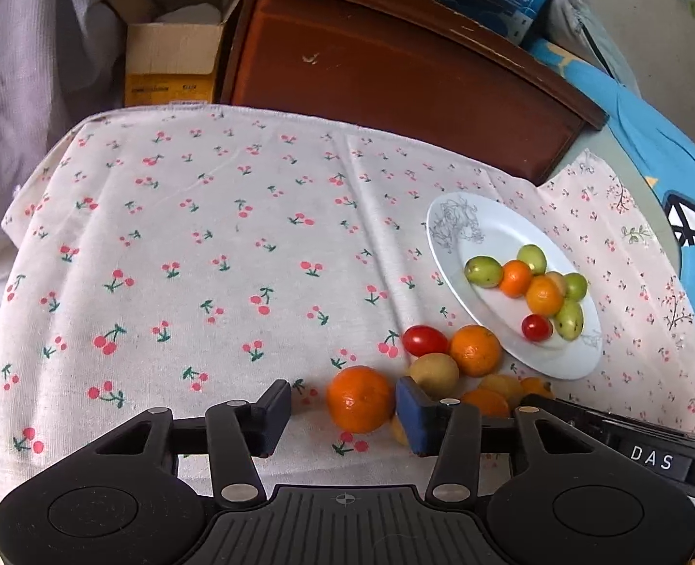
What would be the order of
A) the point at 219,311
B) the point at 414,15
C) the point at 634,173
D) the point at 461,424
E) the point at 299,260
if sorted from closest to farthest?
1. the point at 461,424
2. the point at 219,311
3. the point at 299,260
4. the point at 414,15
5. the point at 634,173

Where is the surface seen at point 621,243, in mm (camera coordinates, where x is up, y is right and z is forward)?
(55, 352, 365)

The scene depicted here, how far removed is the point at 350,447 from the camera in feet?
0.533

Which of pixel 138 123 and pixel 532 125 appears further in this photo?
pixel 532 125

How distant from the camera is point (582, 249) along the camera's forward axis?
1.357ft

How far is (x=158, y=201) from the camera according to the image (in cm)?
21.8

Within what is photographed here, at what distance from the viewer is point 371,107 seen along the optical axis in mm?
356

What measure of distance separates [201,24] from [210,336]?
39.9cm

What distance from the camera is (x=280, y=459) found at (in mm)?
147

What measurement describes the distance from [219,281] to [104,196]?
111 mm

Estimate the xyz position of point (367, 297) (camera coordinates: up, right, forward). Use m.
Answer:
(-0.010, 0.012, 0.229)

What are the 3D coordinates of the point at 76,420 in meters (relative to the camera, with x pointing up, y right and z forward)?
(-0.060, -0.121, 0.119)

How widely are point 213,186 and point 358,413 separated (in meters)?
0.190

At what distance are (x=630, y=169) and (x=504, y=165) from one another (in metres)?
0.185

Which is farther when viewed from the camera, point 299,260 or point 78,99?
point 78,99

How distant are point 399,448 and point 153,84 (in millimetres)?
502

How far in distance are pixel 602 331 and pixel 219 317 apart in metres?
0.373

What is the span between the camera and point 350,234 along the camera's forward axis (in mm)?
263

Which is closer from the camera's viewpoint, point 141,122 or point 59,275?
point 59,275

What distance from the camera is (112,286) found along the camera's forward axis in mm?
167

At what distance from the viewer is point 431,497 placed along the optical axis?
59 mm

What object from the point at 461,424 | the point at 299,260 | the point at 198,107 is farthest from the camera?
the point at 198,107

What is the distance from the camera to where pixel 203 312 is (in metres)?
0.182
